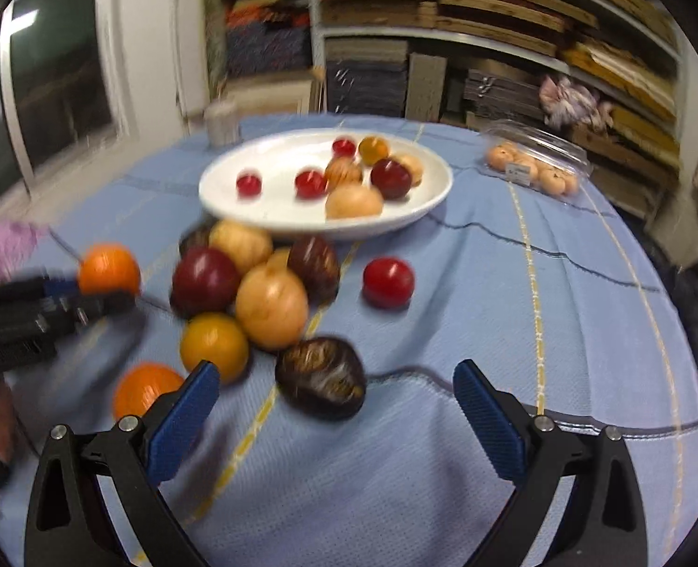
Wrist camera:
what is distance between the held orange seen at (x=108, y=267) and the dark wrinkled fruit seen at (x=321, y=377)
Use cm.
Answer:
approximately 14.3 cm
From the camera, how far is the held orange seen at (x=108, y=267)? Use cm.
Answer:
approximately 12.9 cm
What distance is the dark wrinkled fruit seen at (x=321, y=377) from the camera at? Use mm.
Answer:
approximately 127 mm
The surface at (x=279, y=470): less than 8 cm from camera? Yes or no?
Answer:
no
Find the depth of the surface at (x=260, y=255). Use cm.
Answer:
approximately 17.9 cm
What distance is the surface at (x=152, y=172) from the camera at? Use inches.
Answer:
approximately 15.2 in
